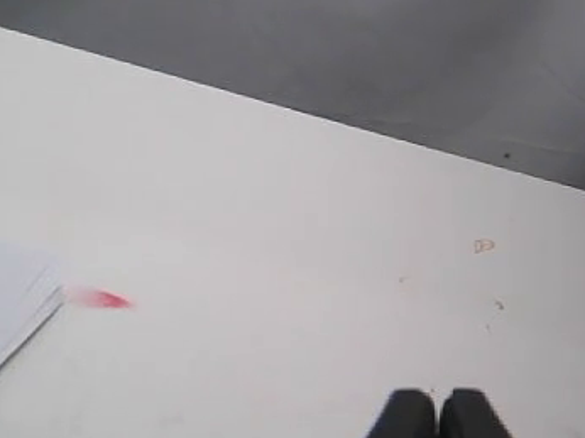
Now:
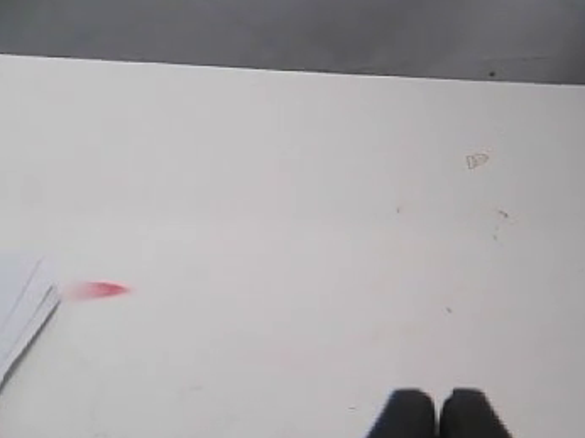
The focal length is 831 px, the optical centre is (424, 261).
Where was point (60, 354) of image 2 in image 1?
[53, 357]
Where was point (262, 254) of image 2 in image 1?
[265, 296]
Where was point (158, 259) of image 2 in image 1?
[164, 280]
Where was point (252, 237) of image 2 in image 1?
[258, 277]
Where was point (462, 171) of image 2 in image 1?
[467, 253]
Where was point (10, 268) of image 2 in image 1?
[21, 259]
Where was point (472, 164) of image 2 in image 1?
[478, 249]
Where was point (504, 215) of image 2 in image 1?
[500, 306]
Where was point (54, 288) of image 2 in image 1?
[60, 289]
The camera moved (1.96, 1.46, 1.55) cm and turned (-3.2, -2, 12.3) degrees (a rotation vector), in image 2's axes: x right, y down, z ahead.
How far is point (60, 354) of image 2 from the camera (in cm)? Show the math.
In image 1: (53, 357)
Lens distortion: small
Without the rotation = (53, 357) rotated by (3.2, 2, -12.3) degrees = (113, 381)
Parallax in x = 113 - 60 = 53 px
Pixels from centre = 113 - 424 = -311 px
Depth = (focal length * move right - pixels from centre * move ahead) / parallax = (831 * 1.96 - (-311) * 1.55) / 53 = (1628.76 - (-482.05)) / 53 = 2110.81 / 53 = 39.8 cm
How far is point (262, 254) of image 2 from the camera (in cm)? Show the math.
In image 1: (265, 296)
Lens distortion: small
Without the rotation = (265, 296) rotated by (3.2, 2, -12.3) degrees = (301, 280)
Parallax in x = 301 - 262 = 39 px
Pixels from centre = 301 - 424 = -123 px
Depth = (focal length * move right - pixels from centre * move ahead) / parallax = (831 * 1.96 - (-123) * 1.55) / 39 = (1628.76 - (-190.65)) / 39 = 1819.41 / 39 = 46.7 cm
